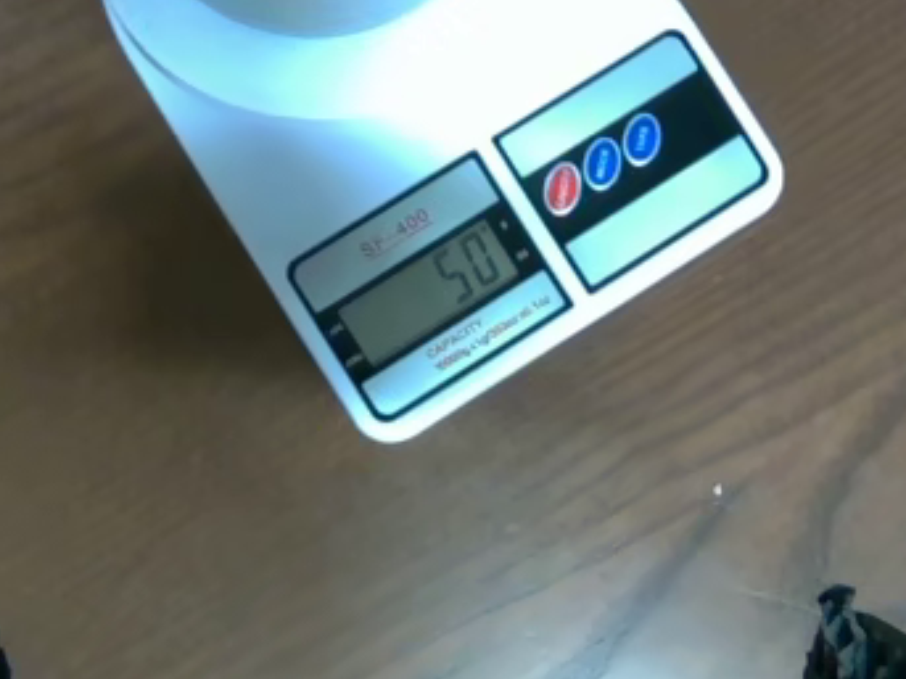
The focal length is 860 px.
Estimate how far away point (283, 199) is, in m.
0.254
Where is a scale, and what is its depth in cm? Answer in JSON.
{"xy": [474, 162], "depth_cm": 25.6}
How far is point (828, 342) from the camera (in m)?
0.267
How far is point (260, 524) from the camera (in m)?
0.263
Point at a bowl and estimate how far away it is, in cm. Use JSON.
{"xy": [339, 9], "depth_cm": 22.0}
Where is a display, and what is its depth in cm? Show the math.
Pixel: (450, 278)
Endpoints: (355, 337), (504, 246)
Size in the image = √((504 - 355)² + (337 - 246)²) = 175 px
Real size ≈ 5.2 cm
Depth = focal length × real size / size in the image = 860 × 5.2 / 175 = 25.6 cm
